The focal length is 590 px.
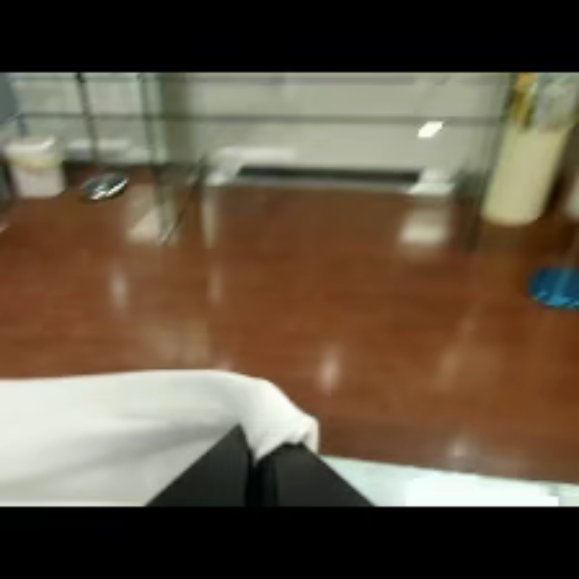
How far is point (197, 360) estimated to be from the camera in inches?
42.00

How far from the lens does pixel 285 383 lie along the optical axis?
1010 mm

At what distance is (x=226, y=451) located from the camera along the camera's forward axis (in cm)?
16.4

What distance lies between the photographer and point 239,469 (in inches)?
5.98

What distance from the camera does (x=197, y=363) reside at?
106.2 cm

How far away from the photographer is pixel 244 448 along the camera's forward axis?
0.168 metres

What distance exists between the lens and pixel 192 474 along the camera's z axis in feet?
0.482

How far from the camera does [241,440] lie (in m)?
0.174

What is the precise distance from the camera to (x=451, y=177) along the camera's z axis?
1572mm
